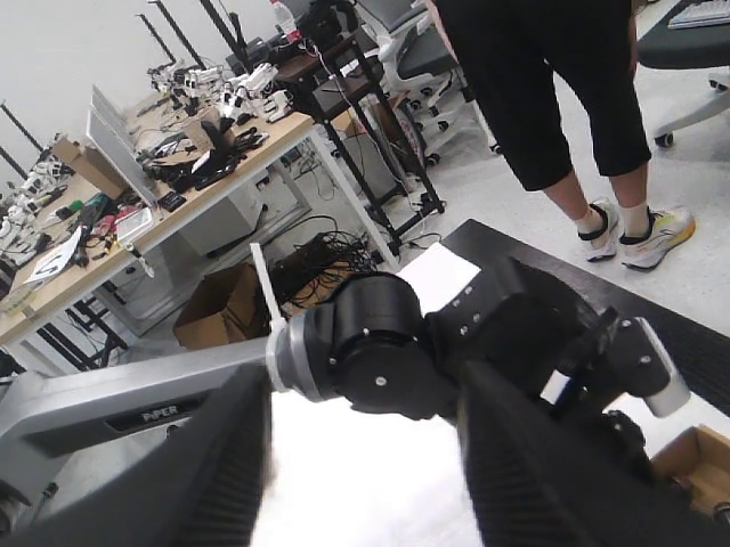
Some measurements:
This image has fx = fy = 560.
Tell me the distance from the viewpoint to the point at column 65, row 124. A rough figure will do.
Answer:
4.3 meters from the camera.
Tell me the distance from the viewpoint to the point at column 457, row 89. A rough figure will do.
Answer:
It's roughly 3.2 meters from the lens.
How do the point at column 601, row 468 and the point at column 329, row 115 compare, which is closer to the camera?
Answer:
The point at column 601, row 468, it seems.
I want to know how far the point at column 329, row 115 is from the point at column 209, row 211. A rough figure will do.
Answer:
About 1.4 meters.
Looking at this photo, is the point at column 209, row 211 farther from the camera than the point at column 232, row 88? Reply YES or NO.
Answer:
YES
